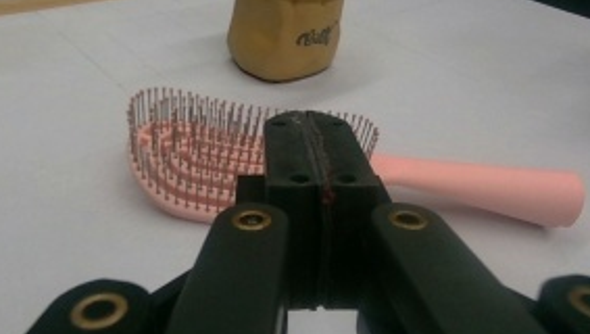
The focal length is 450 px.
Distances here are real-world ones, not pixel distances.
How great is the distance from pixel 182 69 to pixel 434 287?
297 millimetres

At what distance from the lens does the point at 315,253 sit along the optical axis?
86mm

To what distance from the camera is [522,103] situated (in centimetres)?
35.5

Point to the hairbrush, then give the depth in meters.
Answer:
(213, 153), 0.230 meters

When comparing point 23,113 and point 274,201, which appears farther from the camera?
point 23,113

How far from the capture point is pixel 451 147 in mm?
293

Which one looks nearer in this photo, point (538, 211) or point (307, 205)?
point (307, 205)

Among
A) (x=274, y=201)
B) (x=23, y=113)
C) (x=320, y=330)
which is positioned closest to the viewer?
(x=274, y=201)

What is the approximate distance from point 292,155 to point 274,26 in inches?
8.94

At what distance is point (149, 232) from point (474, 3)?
503mm

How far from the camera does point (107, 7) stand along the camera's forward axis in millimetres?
404

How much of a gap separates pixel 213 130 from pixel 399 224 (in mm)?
178

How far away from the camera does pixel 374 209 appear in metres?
0.08

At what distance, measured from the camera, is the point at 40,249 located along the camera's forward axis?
18.6 centimetres

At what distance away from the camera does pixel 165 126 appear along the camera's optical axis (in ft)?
0.76

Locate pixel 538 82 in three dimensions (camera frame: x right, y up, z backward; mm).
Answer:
(207, 71, -392)

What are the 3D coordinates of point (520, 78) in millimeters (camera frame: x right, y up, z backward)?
(191, 75, -392)

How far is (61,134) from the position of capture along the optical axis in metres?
0.25
